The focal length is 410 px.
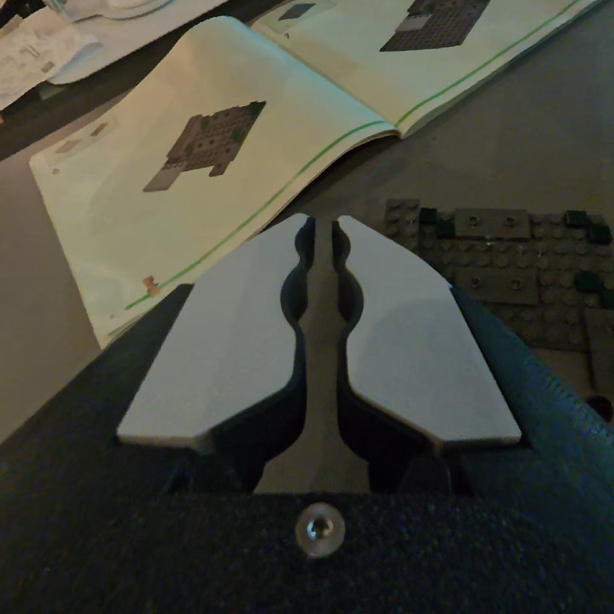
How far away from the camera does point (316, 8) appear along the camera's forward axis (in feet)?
0.948

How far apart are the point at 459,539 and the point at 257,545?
24mm

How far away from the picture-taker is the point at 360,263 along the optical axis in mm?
102

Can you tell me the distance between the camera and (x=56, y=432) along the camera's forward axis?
0.225 ft

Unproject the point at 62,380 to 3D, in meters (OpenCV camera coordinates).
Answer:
(-0.114, 0.032, 0.204)

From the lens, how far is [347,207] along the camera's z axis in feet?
0.687

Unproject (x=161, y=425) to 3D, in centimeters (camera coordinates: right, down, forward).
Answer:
(-2.3, 1.8, 6.9)

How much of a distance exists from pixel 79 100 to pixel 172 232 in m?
0.179

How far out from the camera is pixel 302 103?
8.67 inches

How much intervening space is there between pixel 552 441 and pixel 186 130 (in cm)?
25.5

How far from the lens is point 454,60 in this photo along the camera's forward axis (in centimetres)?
23.3

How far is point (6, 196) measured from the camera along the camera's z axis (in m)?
0.273

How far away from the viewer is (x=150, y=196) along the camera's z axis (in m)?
0.241

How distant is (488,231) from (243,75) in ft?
0.582

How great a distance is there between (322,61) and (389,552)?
28.6 cm

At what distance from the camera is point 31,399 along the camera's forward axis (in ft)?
0.667

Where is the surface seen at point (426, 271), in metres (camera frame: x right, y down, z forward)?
(0.030, -0.009, 0.099)
